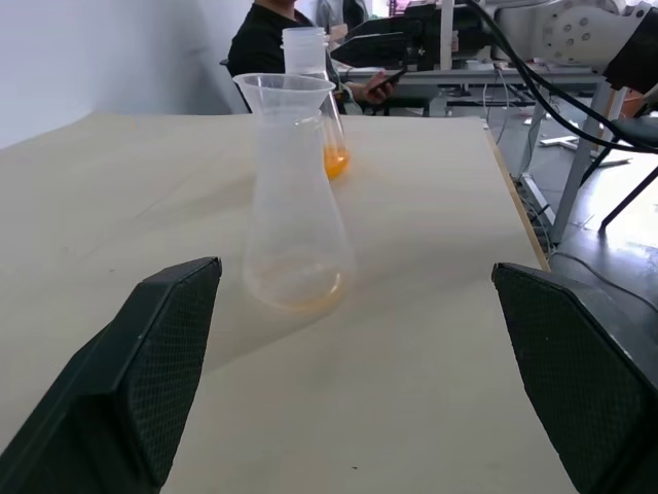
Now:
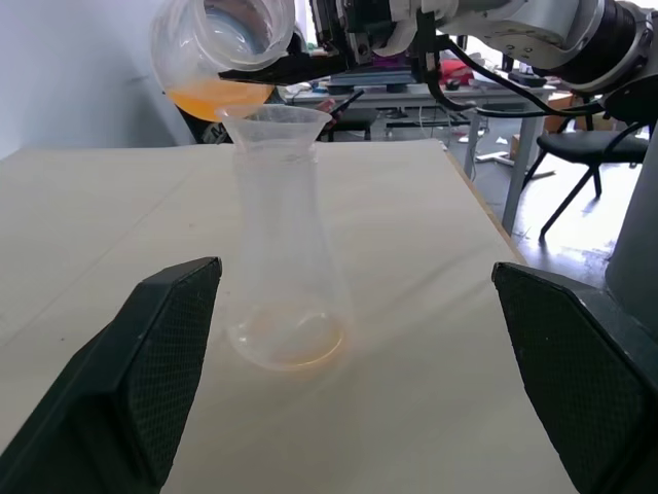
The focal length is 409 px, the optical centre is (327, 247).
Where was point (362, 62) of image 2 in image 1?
moved
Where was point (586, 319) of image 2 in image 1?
on the gripper
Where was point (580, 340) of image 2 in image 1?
on the gripper
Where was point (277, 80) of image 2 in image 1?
moved
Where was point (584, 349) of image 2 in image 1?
on the gripper
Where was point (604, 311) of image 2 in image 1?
on the gripper
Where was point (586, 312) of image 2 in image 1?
on the gripper
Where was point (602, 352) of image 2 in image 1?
on the gripper
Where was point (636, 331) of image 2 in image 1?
on the gripper
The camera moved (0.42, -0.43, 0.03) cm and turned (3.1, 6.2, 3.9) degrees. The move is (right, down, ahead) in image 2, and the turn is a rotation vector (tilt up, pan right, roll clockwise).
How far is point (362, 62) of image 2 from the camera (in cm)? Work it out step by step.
In image 1: it moved, so can't triangulate
Estimated depth ≈ 25.6 cm
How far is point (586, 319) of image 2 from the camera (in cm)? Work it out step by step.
In image 1: it moves with the camera, so can't triangulate
Estimated depth ≈ 6.7 cm
